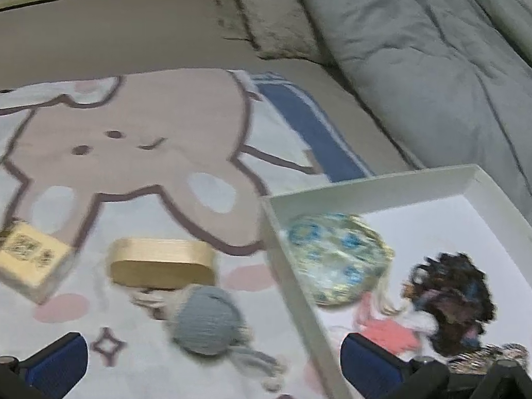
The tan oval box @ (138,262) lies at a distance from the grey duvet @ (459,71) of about 557 mm.
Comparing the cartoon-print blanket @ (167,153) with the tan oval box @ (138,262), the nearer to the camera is the tan oval box.
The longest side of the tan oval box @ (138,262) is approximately 85 mm.
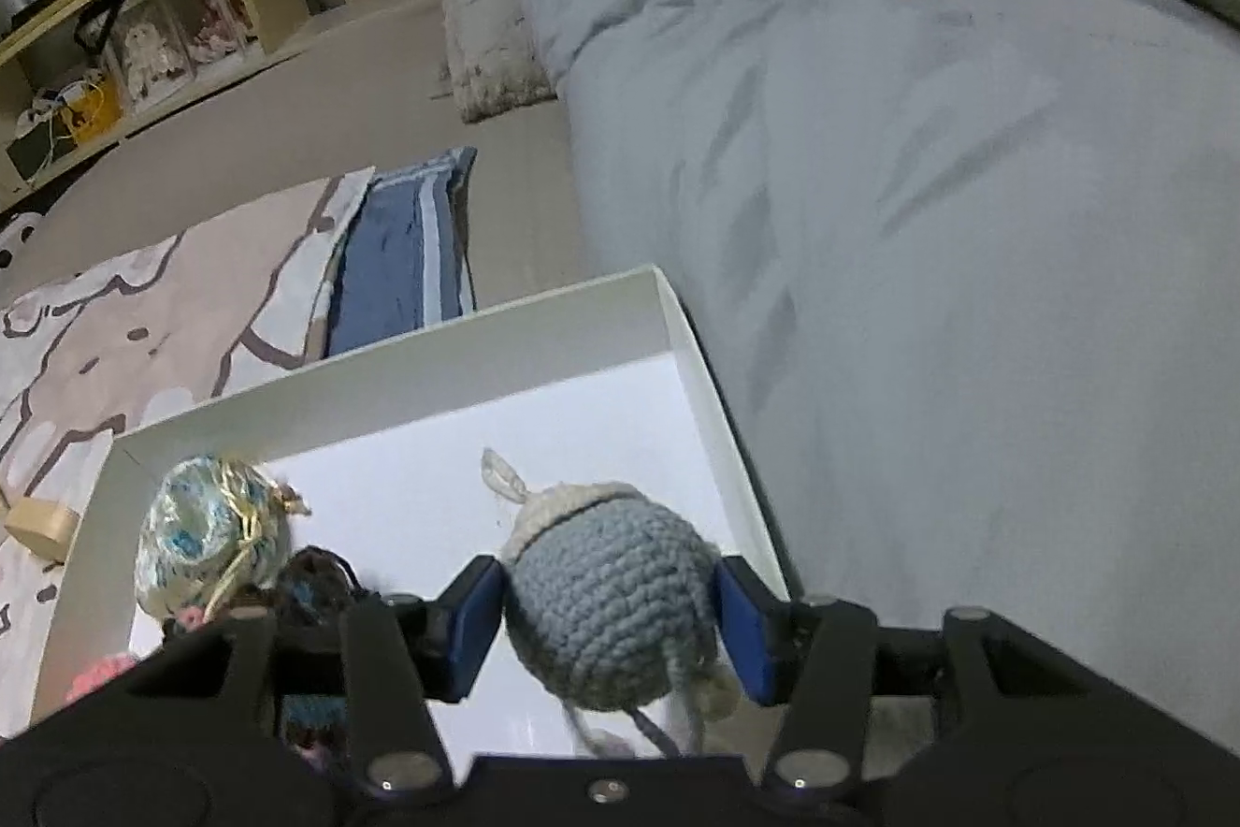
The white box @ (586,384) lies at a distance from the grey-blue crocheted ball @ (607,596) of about 215 mm.
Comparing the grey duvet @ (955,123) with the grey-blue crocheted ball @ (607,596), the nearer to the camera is the grey-blue crocheted ball.
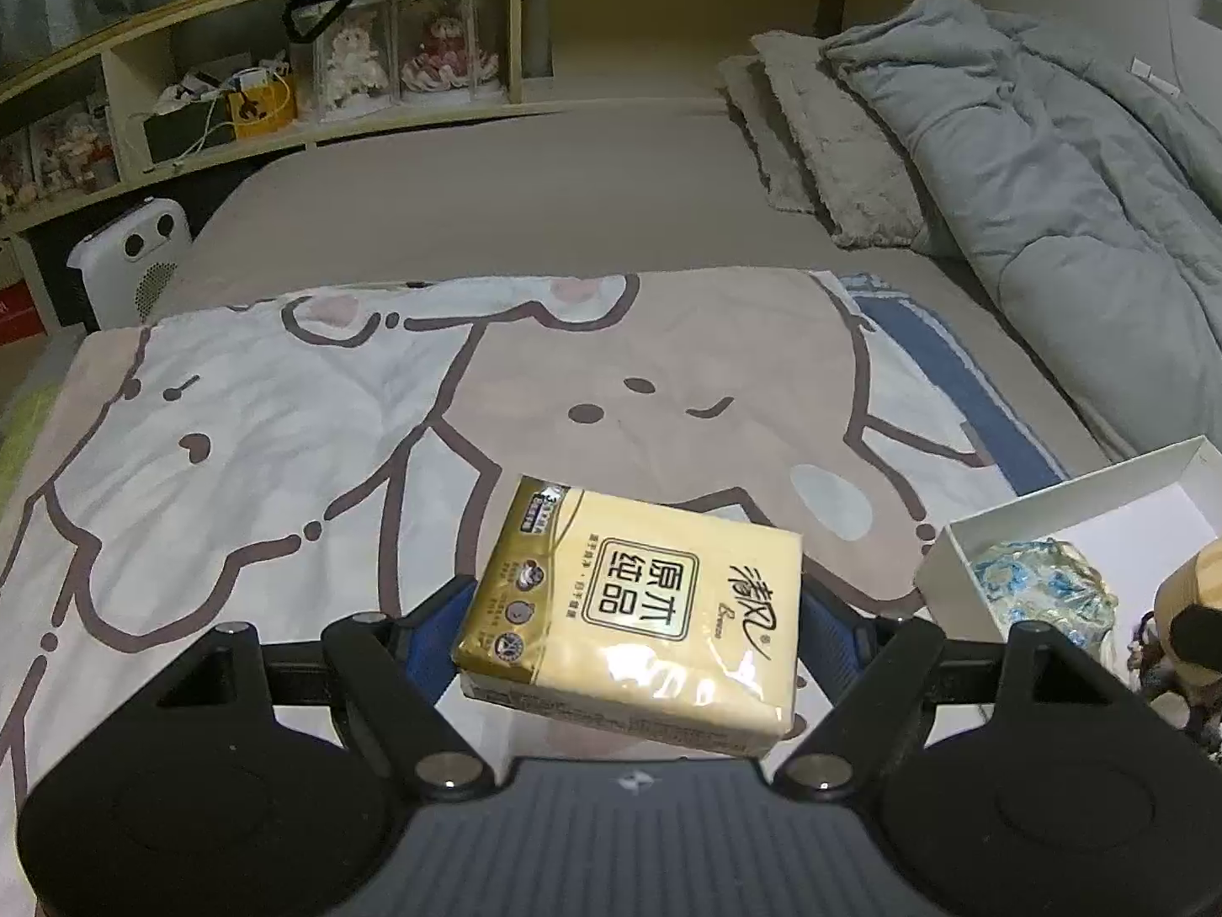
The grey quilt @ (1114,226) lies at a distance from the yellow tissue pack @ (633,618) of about 673 mm.
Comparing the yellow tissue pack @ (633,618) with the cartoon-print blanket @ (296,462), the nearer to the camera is the yellow tissue pack.
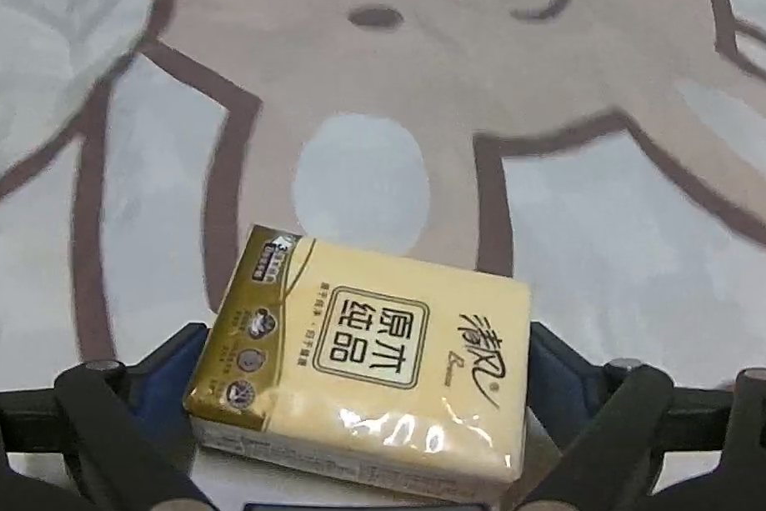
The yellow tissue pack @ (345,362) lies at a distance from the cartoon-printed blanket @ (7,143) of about 165 mm.
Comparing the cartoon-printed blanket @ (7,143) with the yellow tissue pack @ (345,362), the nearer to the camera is the yellow tissue pack.
